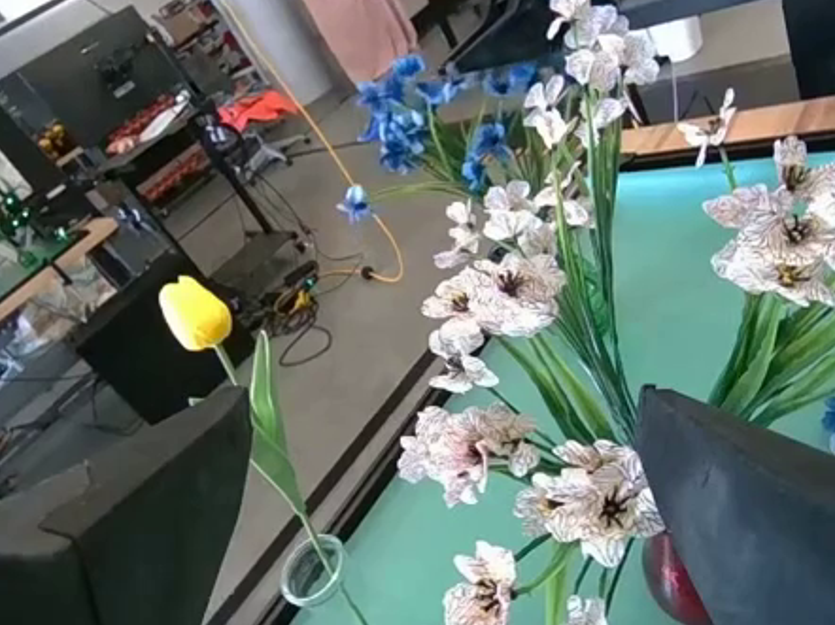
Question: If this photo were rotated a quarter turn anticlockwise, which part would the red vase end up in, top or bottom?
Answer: Top.

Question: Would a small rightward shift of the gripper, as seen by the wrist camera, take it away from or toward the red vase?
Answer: Toward.

